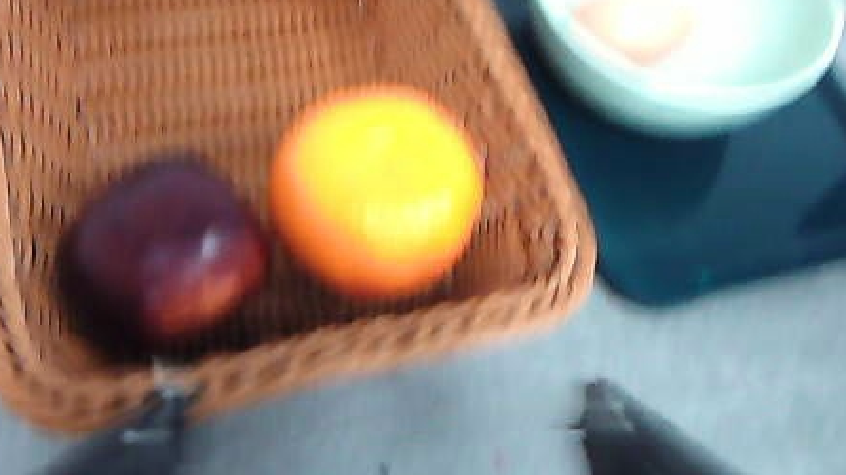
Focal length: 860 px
Operator: Is a leftward sweep from the image centre the one that risks meeting the brown woven wicker basket located at (90, 75)?
A) no
B) yes
Robot: B
Operator: Once the picture is given a quarter turn to the right, is the dark red apple located at (166, 251) positioned higher or lower than the orange located at (377, 183)?
A) lower
B) higher
Robot: B
Operator: Copying the photo's arrangement of the dark red apple located at (166, 251) and the orange located at (377, 183) onto a shelf, which side would the orange located at (377, 183) occupy, right or left?
A) right
B) left
Robot: A
Operator: To centre the brown woven wicker basket located at (90, 75), which direction would be productive to pan, left or right?
A) right
B) left
Robot: B
